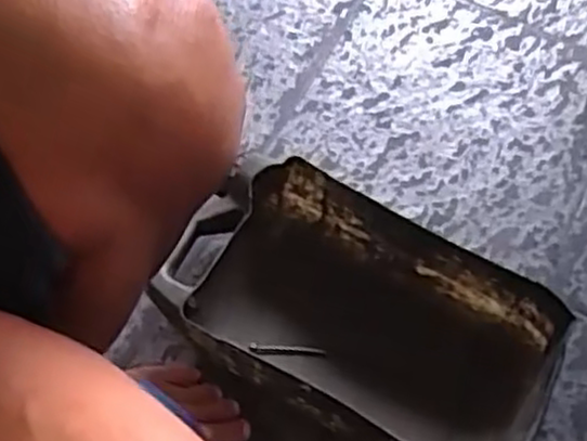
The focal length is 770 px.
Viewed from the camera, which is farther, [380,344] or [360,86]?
[360,86]

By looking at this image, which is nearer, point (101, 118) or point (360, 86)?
point (101, 118)

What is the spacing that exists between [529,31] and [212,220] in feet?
1.393

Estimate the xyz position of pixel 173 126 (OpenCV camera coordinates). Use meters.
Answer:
(-0.044, -0.035, 0.283)

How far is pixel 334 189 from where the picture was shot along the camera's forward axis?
66.1 cm

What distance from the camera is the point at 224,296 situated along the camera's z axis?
2.191 ft

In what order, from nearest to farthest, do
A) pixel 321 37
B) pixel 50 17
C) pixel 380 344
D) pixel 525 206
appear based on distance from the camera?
pixel 50 17, pixel 380 344, pixel 525 206, pixel 321 37

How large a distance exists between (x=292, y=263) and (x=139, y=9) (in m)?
0.456

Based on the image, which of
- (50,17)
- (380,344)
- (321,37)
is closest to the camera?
(50,17)

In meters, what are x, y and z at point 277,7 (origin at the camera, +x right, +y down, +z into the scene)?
(-0.017, -0.234, 0.848)

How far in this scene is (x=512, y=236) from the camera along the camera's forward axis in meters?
0.732

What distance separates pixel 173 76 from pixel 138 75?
0.057 ft

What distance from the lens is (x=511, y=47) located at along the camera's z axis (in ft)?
2.715

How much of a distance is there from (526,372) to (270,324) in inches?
8.78

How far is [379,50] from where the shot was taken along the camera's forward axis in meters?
0.826

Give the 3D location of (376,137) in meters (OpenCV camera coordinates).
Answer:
(0.083, -0.084, 0.774)

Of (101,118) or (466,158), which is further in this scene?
(466,158)

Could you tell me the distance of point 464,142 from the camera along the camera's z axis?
0.773m

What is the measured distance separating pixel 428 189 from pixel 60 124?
0.528 meters

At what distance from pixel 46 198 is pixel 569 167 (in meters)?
0.604

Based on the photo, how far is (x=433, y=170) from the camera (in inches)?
29.87

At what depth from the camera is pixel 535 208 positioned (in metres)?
0.743

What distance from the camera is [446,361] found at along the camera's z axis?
0.667 m
